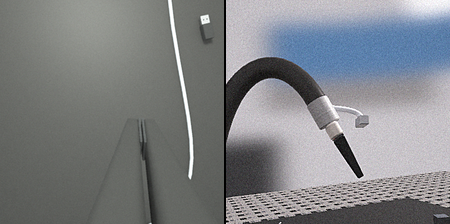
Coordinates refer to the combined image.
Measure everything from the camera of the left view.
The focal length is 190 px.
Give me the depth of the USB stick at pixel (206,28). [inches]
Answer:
10.3
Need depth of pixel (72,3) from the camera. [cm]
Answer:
26.2
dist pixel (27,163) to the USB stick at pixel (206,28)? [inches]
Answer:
12.2
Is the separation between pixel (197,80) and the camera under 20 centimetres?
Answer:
No
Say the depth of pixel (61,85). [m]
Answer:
0.267
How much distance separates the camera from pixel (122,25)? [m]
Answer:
0.267
